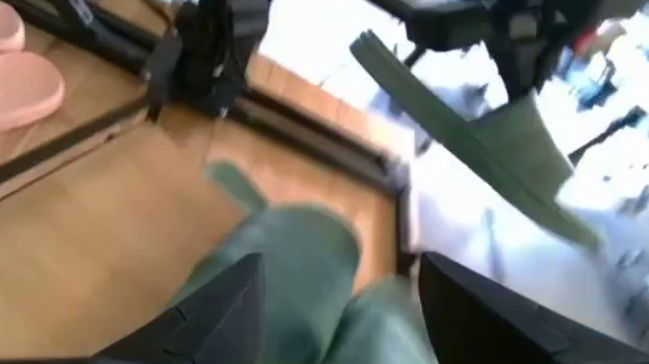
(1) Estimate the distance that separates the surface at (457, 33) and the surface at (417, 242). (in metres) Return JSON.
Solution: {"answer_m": 0.381}
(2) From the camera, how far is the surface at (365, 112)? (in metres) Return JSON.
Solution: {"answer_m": 0.809}
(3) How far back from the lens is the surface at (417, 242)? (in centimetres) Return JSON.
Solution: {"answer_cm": 66.1}
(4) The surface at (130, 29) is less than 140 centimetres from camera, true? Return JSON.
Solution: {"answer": true}
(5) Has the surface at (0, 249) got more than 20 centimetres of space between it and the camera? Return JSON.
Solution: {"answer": true}
